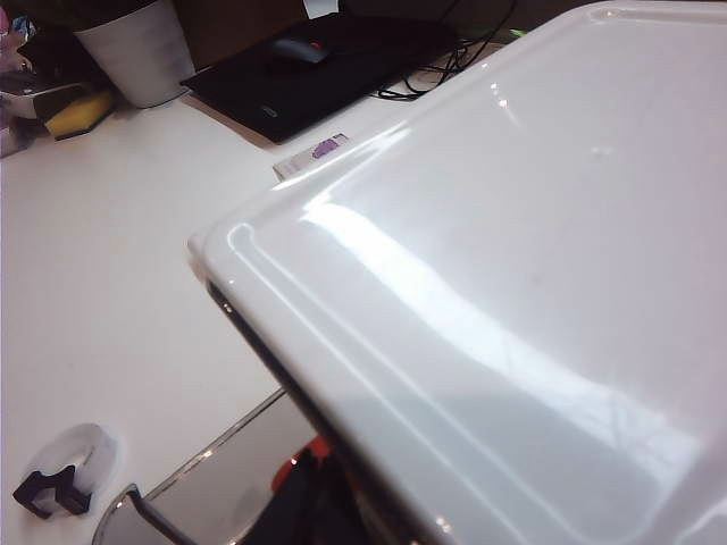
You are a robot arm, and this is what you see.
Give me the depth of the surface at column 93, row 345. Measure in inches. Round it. 16 in.
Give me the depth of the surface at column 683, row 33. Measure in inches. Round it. 6 in.
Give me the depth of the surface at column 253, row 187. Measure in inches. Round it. 21 in.
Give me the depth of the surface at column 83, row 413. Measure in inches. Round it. 14 in.
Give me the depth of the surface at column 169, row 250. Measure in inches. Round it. 19 in.
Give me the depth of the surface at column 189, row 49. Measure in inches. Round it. 35 in.
